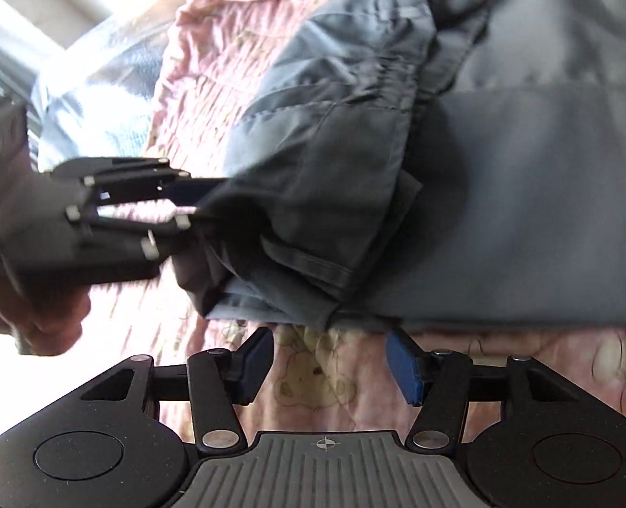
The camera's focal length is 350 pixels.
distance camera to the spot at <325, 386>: 18 centimeters.
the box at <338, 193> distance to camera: Not found.
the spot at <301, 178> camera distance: 17 centimeters.
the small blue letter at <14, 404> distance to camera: Not in frame.
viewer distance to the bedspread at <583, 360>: 11 centimeters.
